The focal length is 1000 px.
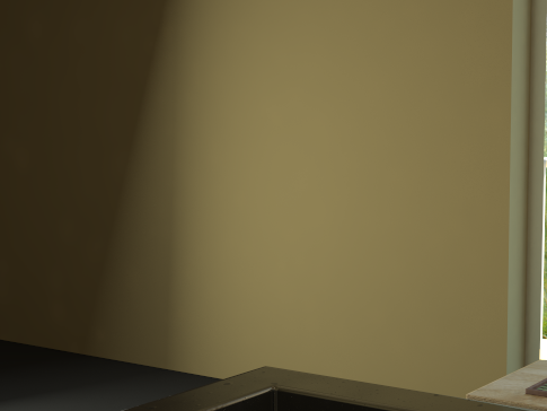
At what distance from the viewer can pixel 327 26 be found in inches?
162

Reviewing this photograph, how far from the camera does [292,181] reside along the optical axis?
14.0 ft

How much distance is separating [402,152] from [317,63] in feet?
1.78

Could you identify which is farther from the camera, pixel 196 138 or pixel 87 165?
pixel 87 165

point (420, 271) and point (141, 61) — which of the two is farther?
point (141, 61)

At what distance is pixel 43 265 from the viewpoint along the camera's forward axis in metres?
5.33

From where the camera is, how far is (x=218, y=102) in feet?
14.8

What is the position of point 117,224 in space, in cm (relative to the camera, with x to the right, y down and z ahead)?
(-75, 9, 495)

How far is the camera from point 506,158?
3.64 m

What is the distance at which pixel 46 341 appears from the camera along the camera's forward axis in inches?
211

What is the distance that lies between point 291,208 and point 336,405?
9.35ft

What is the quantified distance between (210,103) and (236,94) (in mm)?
155

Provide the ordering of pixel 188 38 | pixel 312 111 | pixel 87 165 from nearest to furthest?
pixel 312 111
pixel 188 38
pixel 87 165

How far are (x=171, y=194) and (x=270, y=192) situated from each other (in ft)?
1.91

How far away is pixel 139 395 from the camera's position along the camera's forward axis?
4.35 meters

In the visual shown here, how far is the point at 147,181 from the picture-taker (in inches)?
189

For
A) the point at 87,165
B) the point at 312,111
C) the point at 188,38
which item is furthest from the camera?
the point at 87,165

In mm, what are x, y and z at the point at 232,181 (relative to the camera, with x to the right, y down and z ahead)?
(-176, -106, 4475)

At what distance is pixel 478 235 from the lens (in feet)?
12.2

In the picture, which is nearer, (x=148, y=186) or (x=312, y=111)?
(x=312, y=111)

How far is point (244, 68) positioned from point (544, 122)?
53.5 inches

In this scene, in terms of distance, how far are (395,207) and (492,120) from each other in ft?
1.78

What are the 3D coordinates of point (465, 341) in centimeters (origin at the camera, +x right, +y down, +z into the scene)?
(74, 52, 379)
